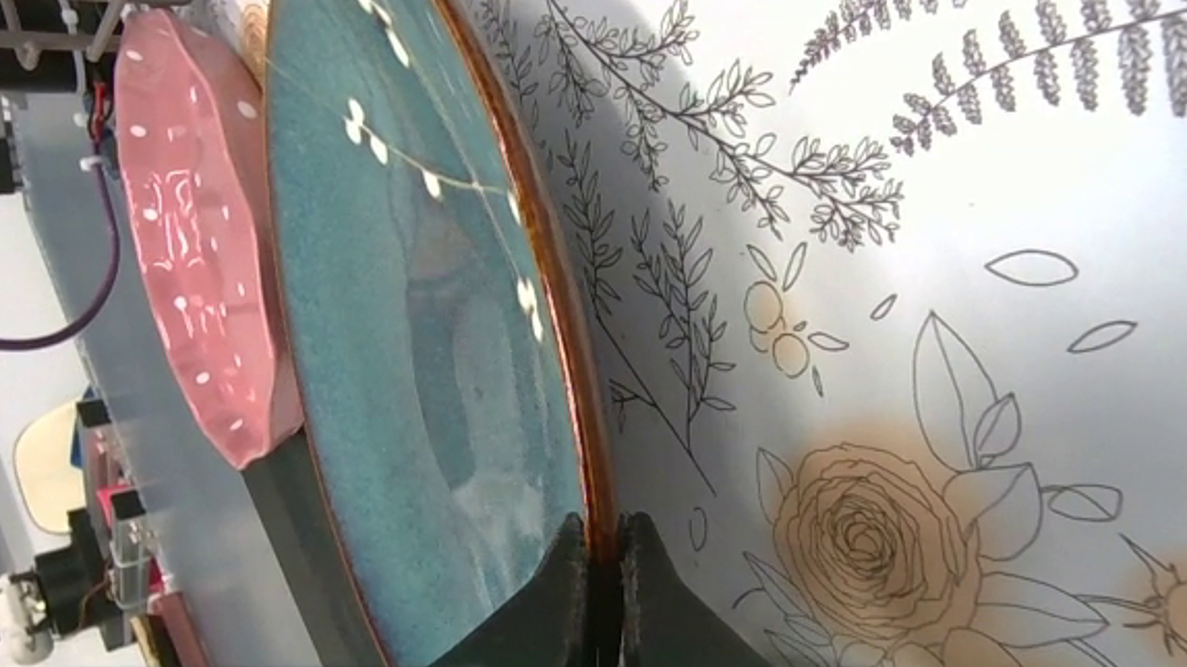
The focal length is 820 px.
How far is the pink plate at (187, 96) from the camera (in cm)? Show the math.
Actual span ≈ 18.8 cm
Opposite edges: (175, 16), (234, 464)
Span in the image = √((234 - 175)² + (464 - 16)²) = 452 px
Depth = focal length × actual span / span in the image = 820 × 18.8 / 452 = 34.1 cm
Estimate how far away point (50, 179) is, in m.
0.743
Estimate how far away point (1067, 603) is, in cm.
12.3
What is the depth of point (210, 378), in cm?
39.8
